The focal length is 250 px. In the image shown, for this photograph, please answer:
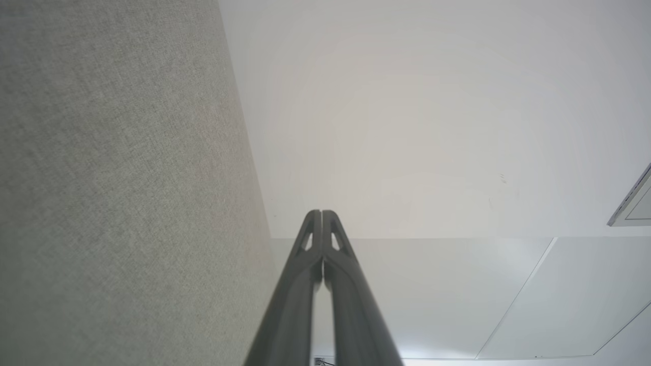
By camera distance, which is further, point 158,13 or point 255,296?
point 255,296

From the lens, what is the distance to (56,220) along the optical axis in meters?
0.113

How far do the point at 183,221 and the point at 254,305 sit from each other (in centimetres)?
21.3

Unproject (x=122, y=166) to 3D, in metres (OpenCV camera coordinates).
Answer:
(-0.127, -0.006, 0.149)

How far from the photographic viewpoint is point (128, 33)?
15.6 centimetres

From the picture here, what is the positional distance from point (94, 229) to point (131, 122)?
0.069 meters

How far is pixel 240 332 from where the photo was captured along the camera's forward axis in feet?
1.012

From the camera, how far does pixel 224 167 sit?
280 mm

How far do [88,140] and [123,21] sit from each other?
0.271ft

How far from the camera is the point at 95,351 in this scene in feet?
0.431

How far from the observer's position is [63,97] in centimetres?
11.7

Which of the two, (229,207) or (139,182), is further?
(229,207)

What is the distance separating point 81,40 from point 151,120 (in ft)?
0.195

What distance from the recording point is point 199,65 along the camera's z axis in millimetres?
240

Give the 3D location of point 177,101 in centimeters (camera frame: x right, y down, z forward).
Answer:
(-12.5, -6.2, 20.4)

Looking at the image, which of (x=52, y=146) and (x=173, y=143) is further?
(x=173, y=143)

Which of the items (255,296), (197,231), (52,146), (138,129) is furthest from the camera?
(255,296)

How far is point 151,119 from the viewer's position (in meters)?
0.174

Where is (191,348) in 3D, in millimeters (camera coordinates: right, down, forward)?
(-121, 155, 215)

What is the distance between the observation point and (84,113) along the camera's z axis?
127 mm

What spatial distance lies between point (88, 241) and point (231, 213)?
16.6 centimetres

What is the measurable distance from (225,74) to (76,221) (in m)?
0.232

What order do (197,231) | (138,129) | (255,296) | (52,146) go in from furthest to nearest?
(255,296) > (197,231) > (138,129) > (52,146)
